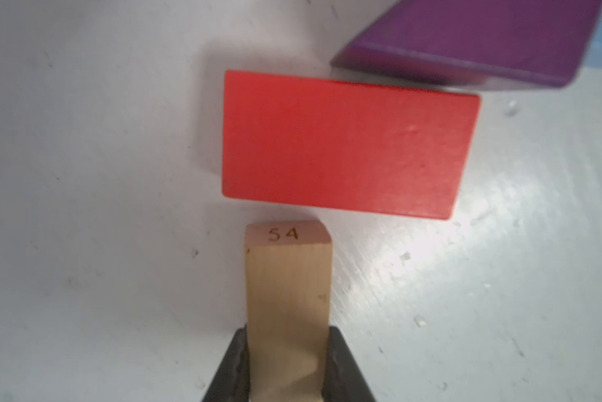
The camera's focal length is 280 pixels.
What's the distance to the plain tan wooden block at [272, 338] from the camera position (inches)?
Depth: 3 in.
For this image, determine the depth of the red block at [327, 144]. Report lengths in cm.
That's 7 cm.
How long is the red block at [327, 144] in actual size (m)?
It comes to about 0.06 m.
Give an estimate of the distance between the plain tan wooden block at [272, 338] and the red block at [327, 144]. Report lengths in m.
Roughly 0.05 m.
